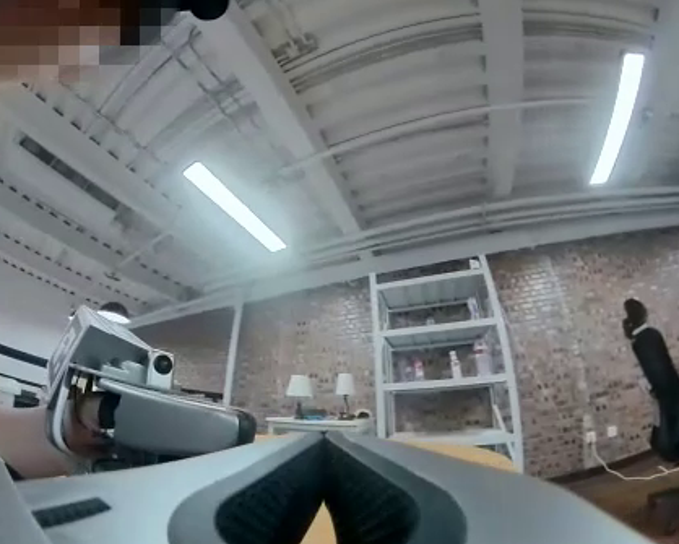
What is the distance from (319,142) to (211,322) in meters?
3.10

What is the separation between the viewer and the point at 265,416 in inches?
98.17

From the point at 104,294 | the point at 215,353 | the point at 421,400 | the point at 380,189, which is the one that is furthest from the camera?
the point at 104,294

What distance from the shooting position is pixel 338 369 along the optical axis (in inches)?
96.45

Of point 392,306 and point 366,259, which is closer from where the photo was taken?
point 392,306

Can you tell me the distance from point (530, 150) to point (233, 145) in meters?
2.77

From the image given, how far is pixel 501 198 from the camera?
221.7 centimetres

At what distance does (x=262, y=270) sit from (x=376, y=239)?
1521 mm

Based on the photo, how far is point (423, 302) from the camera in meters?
2.36

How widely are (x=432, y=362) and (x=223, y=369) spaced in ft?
9.01

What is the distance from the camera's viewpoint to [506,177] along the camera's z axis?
77.75 inches

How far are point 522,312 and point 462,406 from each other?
3.495 ft

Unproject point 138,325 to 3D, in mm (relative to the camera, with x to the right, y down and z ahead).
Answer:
(-4602, 1102, 4534)

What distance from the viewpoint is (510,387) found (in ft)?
4.42

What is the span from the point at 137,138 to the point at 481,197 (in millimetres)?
3526

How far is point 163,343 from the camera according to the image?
3.88 metres

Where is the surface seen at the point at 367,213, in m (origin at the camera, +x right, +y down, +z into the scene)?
(0.326, -0.675, 2.821)

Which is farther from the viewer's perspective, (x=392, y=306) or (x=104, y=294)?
(x=104, y=294)

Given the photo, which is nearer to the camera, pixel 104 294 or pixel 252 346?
pixel 252 346

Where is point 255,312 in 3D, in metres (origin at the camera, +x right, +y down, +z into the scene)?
(-1.172, 0.554, 3.278)

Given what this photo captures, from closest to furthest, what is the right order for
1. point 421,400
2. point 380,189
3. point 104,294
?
point 421,400 < point 380,189 < point 104,294

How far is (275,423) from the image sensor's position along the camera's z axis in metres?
1.69

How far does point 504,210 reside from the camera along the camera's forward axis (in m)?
2.26
